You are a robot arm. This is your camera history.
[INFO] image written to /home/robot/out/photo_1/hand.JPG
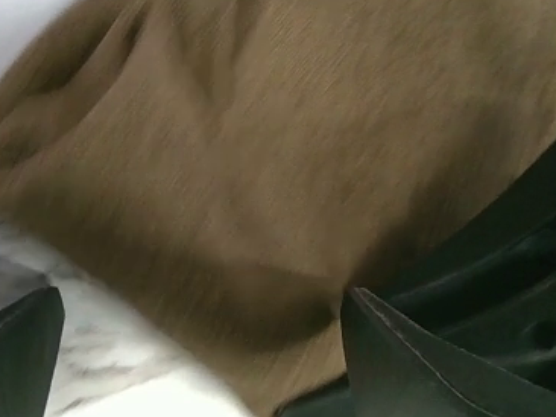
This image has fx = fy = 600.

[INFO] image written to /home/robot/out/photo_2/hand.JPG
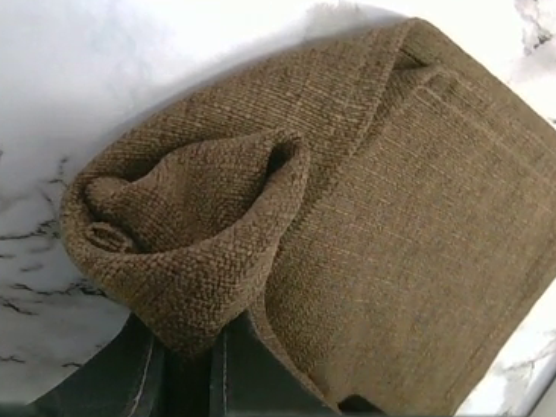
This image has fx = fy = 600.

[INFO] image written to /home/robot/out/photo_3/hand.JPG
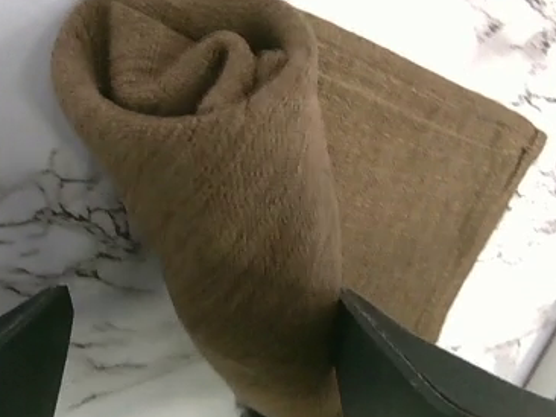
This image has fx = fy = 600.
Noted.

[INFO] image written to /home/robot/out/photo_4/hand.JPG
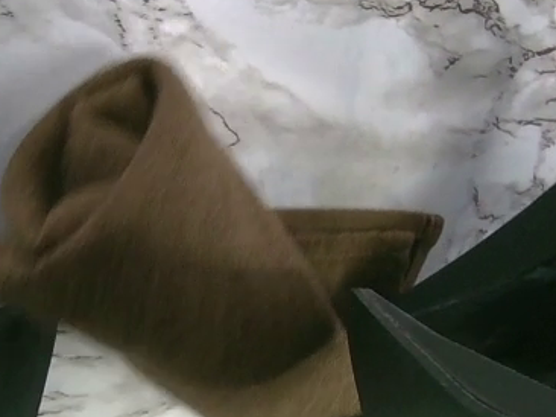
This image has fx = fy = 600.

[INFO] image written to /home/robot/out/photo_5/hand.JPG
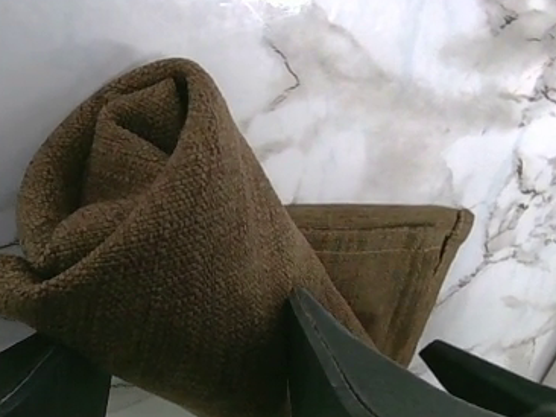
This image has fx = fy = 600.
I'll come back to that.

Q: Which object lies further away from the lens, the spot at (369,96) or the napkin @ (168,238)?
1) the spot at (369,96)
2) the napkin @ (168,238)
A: 1)
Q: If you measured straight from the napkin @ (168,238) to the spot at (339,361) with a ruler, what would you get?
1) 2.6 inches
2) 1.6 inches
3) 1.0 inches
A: 2)
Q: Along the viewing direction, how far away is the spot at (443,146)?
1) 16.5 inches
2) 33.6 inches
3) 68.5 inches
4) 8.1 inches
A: 4)
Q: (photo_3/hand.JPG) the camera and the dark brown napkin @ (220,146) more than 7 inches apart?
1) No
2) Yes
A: 1)
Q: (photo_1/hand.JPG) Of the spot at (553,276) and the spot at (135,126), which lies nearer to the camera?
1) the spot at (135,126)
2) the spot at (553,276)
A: 1)
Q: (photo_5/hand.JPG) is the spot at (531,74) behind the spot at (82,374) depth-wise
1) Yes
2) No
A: 1)
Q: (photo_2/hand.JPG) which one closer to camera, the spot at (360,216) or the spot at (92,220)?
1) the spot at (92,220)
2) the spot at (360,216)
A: 1)
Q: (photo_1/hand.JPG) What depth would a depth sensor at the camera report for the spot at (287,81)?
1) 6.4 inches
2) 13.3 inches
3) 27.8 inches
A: 1)
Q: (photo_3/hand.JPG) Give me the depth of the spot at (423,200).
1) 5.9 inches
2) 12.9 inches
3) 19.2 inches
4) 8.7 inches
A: 4)
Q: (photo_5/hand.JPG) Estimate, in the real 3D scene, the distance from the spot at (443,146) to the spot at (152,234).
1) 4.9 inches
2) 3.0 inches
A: 1)
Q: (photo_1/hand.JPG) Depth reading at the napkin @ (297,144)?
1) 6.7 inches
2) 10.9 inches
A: 1)
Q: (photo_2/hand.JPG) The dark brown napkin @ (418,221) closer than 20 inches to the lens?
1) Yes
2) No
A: 1)
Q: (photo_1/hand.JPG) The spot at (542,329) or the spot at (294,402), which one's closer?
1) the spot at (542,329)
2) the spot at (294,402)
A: 1)
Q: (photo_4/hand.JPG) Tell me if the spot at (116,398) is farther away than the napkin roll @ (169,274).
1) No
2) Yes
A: 2)
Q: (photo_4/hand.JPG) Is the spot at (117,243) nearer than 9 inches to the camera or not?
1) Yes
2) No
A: 1)
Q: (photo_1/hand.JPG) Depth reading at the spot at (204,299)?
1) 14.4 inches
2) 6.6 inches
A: 2)
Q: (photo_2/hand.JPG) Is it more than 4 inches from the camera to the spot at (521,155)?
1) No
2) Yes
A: 2)
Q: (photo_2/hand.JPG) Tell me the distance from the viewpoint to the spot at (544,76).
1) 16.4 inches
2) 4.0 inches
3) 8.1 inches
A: 3)
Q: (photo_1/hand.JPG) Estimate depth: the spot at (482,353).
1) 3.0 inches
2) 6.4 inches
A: 2)
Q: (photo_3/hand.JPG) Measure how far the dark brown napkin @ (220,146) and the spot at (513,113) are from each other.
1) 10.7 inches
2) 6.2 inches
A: 2)
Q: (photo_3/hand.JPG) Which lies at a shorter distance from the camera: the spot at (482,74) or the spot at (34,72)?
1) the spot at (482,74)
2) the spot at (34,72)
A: 2)
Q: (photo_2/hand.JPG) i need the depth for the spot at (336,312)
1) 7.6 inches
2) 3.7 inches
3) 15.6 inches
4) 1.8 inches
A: 1)
